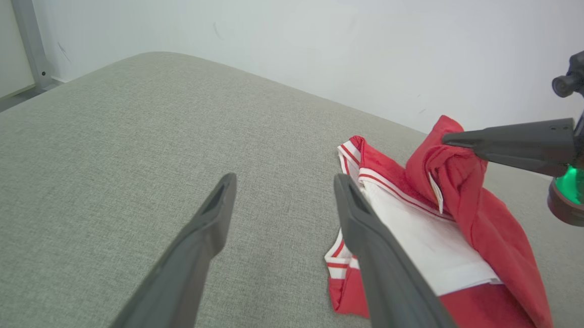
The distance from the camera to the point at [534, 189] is 0.436 m.
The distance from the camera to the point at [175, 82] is 0.342 m.
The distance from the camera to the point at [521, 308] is 0.216 m.
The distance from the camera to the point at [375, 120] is 0.436 m.
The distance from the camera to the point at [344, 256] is 0.204 m.
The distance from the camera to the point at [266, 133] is 0.298 m.
